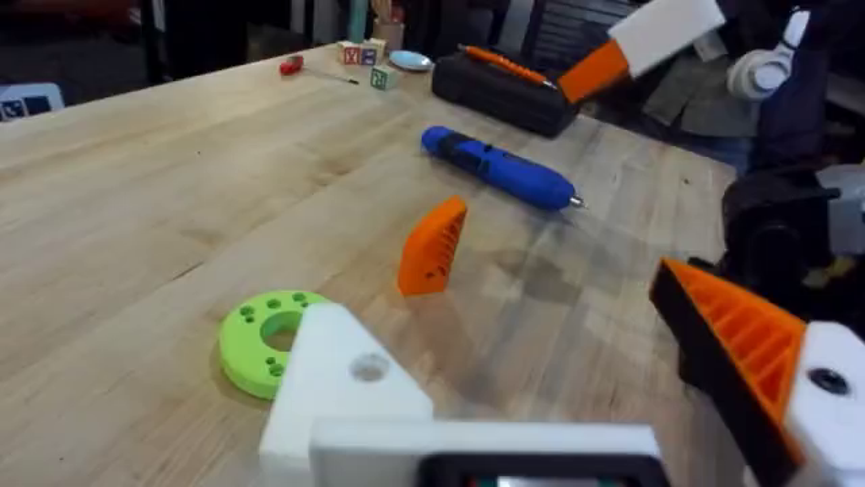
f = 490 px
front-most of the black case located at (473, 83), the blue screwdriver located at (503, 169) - the blue screwdriver
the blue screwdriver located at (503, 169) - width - 40 millimeters
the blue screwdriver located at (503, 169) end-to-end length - 223 millimeters
